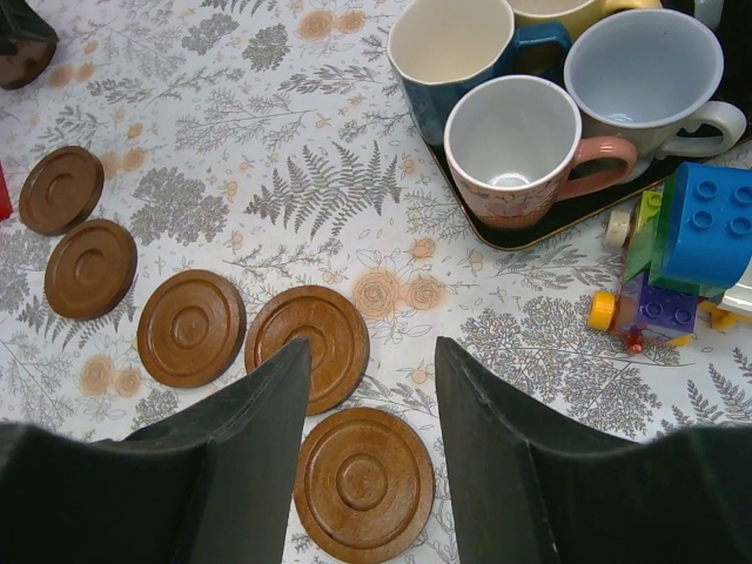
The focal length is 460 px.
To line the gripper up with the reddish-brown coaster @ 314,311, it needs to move 5.2 centimeters left.
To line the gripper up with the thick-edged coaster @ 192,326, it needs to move 16.9 centimeters left.
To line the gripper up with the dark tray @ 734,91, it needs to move 22.3 centimeters right.
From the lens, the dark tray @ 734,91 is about 28.4 centimeters away.
